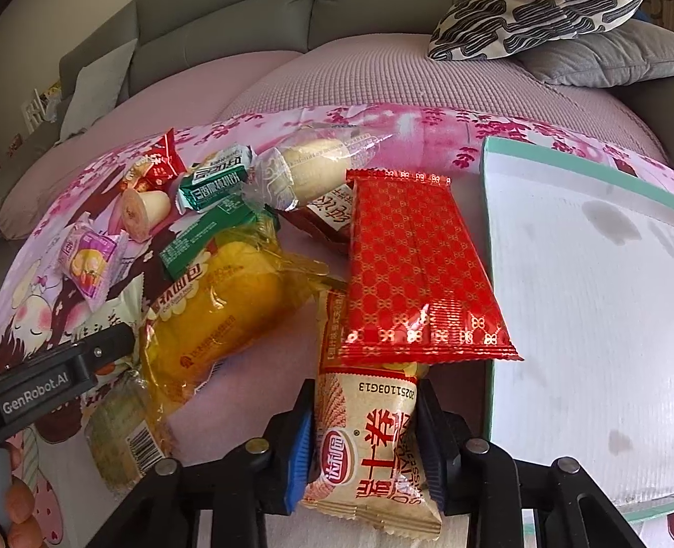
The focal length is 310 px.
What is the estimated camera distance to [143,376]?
13.0 centimetres

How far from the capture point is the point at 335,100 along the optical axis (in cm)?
35.4

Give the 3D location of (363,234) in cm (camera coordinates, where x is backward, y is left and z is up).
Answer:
(-12.5, -1.1, 1.6)

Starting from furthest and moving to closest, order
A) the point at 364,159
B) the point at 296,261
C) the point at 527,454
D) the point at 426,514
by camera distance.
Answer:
1. the point at 364,159
2. the point at 296,261
3. the point at 527,454
4. the point at 426,514

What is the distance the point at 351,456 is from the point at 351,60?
537mm

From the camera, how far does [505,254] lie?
16.0 centimetres

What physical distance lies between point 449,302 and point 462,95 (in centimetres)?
33.7

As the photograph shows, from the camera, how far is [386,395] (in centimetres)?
9.1

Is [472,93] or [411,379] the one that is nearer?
[411,379]

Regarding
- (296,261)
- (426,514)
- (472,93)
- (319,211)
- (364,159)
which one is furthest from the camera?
(472,93)

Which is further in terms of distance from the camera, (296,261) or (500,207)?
(500,207)

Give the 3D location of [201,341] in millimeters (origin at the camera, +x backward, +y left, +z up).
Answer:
(-122, 58, -27)

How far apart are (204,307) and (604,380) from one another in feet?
0.631

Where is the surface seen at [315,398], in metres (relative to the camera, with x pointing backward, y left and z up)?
(-0.099, 0.008, -0.042)

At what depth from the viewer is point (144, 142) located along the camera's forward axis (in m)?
0.382

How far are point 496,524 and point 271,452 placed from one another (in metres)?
0.060

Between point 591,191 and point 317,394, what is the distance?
0.251 m

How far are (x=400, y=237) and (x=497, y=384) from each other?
0.078 metres

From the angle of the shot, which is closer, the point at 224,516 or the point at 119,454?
the point at 224,516

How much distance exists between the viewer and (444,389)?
124 millimetres

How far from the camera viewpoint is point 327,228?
0.531 feet

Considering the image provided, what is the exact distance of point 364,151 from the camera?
0.186m

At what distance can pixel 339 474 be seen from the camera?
83 millimetres
